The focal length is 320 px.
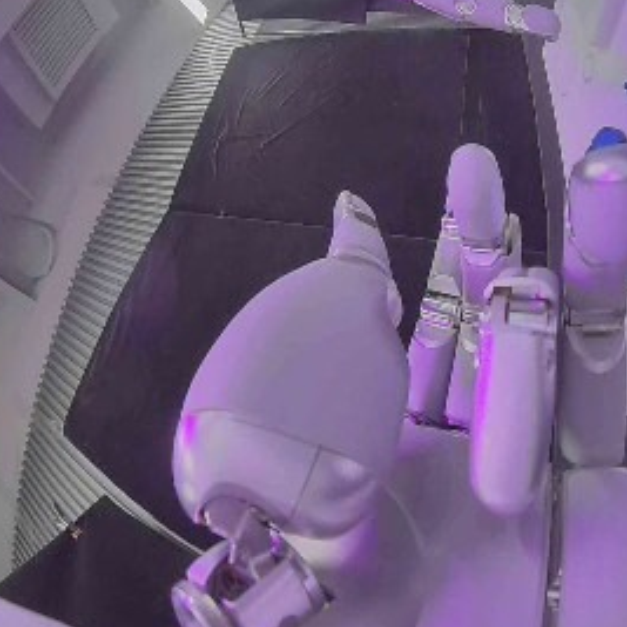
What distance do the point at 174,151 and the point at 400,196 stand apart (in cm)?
102.2

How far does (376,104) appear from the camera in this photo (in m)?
0.89

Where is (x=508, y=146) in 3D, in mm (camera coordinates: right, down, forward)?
(552, -374, 736)

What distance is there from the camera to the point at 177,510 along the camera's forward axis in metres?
0.70

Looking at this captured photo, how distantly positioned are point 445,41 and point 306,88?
53.4 centimetres

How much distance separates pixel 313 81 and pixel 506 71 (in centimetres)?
69.0

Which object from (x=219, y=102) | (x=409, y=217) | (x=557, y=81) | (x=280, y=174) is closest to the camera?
(x=557, y=81)

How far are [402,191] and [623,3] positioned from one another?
2.183ft

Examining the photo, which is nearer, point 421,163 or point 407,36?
point 421,163

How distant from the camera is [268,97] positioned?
105.5 cm

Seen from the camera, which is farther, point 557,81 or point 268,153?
point 268,153

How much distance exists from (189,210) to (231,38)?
3.057 feet

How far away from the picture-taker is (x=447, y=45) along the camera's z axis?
2.910ft

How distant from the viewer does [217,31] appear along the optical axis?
149.2 centimetres

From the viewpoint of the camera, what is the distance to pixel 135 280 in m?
0.99

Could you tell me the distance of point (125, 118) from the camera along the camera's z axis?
6.074ft

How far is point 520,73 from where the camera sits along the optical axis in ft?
2.55

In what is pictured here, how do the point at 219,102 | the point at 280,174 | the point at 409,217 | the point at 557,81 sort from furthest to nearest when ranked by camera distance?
1. the point at 219,102
2. the point at 280,174
3. the point at 409,217
4. the point at 557,81

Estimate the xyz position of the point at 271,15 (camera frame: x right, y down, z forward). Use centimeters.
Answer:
(-23.8, -103.3, 115.9)

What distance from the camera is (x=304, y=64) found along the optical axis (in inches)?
41.78

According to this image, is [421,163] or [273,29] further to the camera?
[273,29]

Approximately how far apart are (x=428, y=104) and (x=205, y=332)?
82.9 cm

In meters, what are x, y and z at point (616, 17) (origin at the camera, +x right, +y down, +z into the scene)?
(0.228, -0.177, 0.122)
